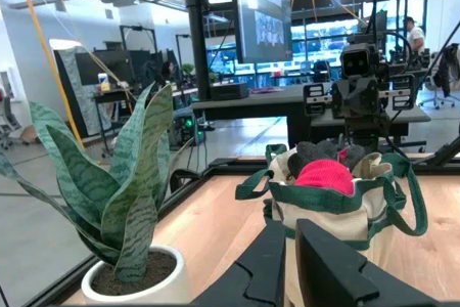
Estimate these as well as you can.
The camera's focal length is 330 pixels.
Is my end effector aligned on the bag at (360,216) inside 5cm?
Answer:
Nope.
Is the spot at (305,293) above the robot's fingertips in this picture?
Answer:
Nope.
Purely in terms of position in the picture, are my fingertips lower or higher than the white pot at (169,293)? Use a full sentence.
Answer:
In the picture, the fingertips appear higher than the white pot at (169,293).
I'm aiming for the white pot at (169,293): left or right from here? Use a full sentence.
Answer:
Relative to the end effector, the white pot at (169,293) falls on the left.
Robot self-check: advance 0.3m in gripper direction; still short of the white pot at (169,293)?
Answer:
Nope.
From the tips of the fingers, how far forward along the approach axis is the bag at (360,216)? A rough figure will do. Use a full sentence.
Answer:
Along the tool axis, the bag at (360,216) sits beyond the tool tip by 15cm.
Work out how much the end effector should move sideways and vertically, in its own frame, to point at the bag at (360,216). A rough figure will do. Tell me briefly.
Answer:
Shift 8cm to the right and 7cm down.
